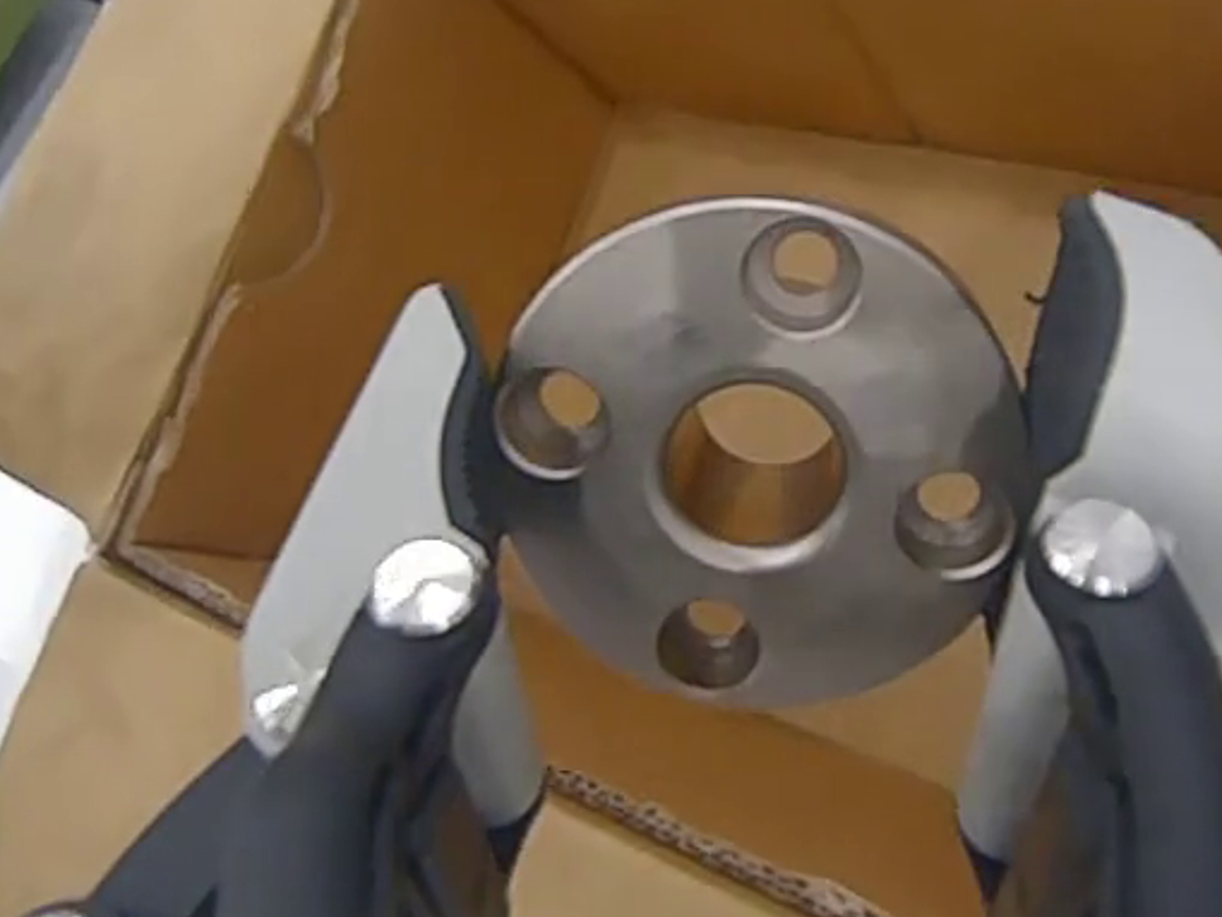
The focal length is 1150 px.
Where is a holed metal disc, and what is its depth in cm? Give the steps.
Pixel: (810, 536)
Edge pixels: (729, 200), (799, 702)
Span in pixels = √((799 − 729)² + (702 − 200)²) = 507 px
Actual span ≈ 5.4 cm
Distance = focal length × actual span ÷ span in pixels = 1150 × 5.4 ÷ 507 = 12.2 cm
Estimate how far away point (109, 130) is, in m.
0.396
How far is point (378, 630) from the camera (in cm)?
8.7
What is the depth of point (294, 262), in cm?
37.7
